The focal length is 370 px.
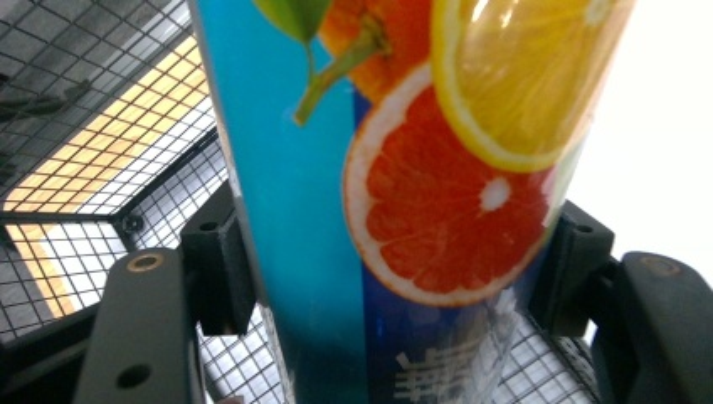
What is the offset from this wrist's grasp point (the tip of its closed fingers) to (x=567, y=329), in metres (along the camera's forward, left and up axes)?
(-0.028, -0.039, -0.027)

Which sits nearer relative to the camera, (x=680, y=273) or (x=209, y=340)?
(x=680, y=273)

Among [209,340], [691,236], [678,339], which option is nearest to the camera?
[678,339]

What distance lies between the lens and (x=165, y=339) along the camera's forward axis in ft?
0.181

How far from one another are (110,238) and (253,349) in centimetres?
13.2

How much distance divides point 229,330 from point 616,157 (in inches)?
9.26

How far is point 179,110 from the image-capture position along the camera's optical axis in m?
0.256

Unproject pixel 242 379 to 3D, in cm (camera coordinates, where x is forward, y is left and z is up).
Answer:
(24.8, 7.8, -12.1)

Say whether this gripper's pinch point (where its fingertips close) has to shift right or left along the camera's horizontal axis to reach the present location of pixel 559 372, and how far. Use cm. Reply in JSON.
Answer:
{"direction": "right", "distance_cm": 11.0}

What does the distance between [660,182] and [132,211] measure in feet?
1.146

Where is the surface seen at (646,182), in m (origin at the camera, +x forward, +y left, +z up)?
(0.214, -0.171, 0.012)

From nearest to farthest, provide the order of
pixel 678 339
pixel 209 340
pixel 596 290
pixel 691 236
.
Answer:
pixel 678 339
pixel 596 290
pixel 691 236
pixel 209 340

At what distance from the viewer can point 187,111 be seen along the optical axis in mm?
255

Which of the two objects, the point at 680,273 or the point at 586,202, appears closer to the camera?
the point at 680,273

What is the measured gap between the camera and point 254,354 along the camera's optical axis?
0.247 metres

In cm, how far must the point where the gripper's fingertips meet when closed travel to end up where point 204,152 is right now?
19.4

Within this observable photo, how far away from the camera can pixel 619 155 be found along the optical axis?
21.7 cm

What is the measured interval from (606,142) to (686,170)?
46mm

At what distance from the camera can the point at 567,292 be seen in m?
0.079

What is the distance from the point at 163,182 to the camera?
265 mm

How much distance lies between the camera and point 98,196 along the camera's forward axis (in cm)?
25.7

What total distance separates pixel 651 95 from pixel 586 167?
5.7cm

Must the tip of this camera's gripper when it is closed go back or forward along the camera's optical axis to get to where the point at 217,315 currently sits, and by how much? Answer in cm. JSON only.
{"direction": "back", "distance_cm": 3.1}

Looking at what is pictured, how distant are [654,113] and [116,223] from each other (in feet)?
1.198

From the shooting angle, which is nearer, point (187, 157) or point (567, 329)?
point (567, 329)

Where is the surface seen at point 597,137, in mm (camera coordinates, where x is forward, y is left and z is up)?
(219, -146, 39)

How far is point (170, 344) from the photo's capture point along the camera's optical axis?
0.054 metres
